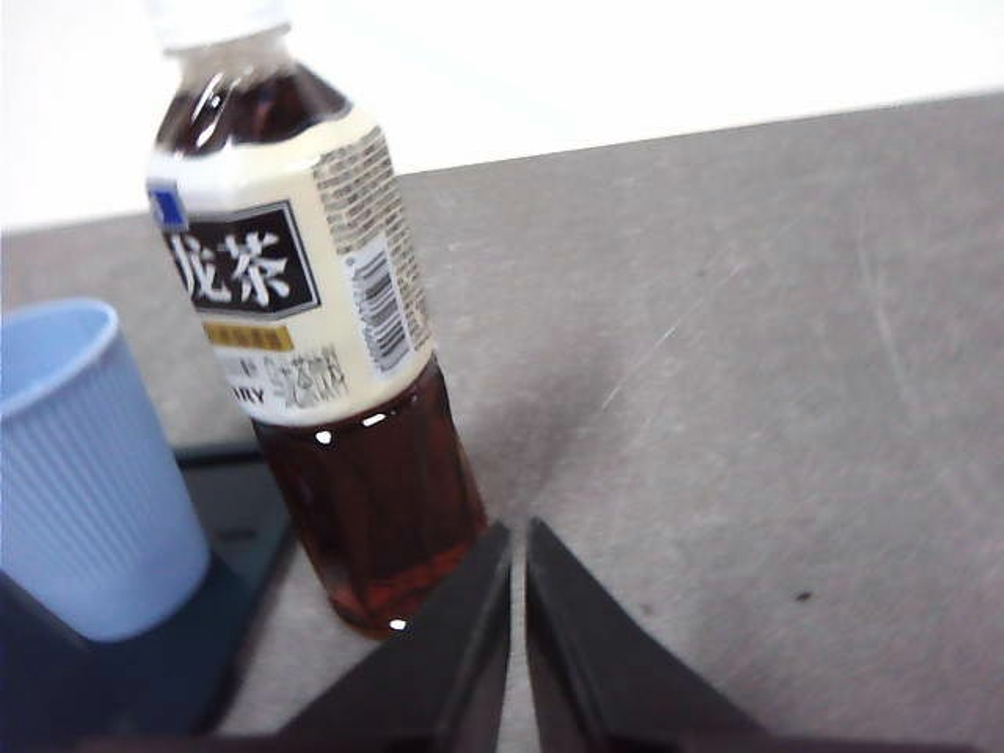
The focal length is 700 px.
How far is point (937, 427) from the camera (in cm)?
29.3
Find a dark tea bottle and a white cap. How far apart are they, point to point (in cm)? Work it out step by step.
Dark tea bottle: at (280, 218), depth ~ 17.1 cm
White cap: at (185, 24), depth ~ 16.5 cm
Gap in the image plane ~ 4.8 cm
Depth gap = 17.1 - 16.5 = 0.6 cm
Straight-line distance = sqrt(gap in the image plane**2 + depth gap**2) = sqrt(4.8**2 + 0.6**2) = 4.8 cm
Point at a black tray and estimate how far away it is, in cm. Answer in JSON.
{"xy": [162, 681], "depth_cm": 24.9}
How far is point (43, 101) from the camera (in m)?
0.667
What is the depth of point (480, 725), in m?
0.089
